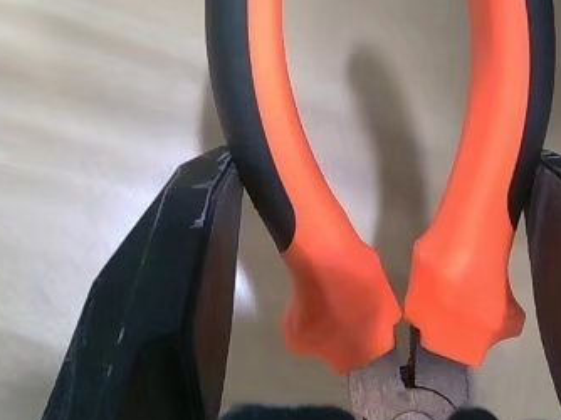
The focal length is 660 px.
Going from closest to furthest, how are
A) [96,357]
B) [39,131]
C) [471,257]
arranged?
[96,357] < [471,257] < [39,131]

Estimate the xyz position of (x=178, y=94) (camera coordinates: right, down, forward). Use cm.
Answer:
(-2.6, -3.0, 17.1)

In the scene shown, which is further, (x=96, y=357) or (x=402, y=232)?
(x=402, y=232)

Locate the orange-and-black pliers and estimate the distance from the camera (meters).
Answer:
(264,69), 0.108 meters

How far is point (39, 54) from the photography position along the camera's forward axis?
171mm

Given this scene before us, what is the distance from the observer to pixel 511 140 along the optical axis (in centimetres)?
10.7

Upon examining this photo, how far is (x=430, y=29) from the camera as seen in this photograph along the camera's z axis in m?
0.178

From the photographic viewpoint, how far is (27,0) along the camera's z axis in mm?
173

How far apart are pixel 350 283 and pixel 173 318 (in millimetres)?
36

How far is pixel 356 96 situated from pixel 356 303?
3.06 inches

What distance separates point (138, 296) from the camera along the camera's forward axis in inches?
3.41

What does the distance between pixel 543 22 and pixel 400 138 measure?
0.067 metres

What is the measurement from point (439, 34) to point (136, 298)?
0.125 meters

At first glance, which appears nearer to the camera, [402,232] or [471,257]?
[471,257]

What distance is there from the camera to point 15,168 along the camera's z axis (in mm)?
165

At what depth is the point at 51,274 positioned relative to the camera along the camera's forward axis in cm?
16.0

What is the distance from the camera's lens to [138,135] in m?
0.168

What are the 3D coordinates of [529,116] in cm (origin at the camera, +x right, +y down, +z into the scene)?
(4.2, -1.6, 10.8)
